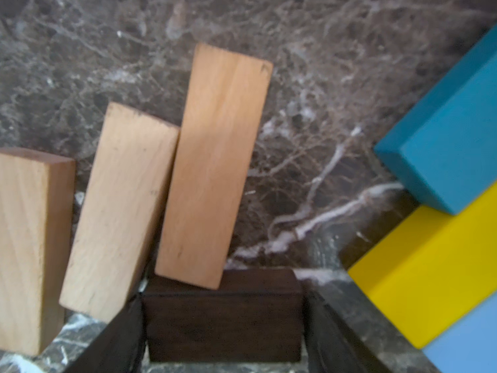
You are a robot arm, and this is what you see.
Set the gripper width for the bare wood block near (x=214, y=164): how wide is it?
25 millimeters
Length of the bare wood block near (x=214, y=164)?
74 millimeters
I want to know how far the yellow block near (x=445, y=264) is from the camera.
76 millimeters
What distance is the dark brown block near (x=217, y=334) from the camera at?
83 millimeters
